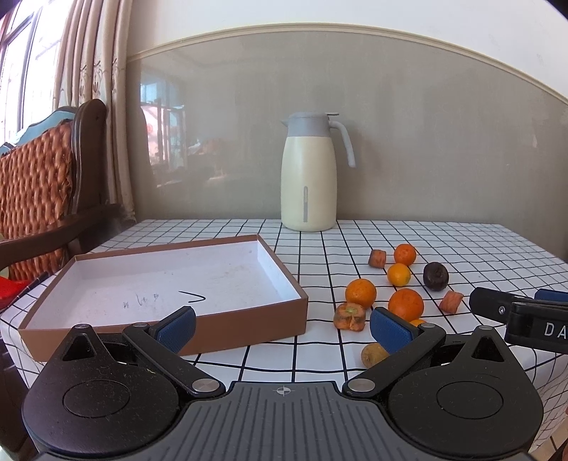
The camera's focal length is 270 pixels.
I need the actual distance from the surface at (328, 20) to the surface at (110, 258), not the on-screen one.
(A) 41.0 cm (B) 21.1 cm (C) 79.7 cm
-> C
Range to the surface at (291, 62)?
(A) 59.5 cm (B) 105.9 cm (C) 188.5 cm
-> A
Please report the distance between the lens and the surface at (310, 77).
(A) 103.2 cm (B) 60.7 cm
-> B
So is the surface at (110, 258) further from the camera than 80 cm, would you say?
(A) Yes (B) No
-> B
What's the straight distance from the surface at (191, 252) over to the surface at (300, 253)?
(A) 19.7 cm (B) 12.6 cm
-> A
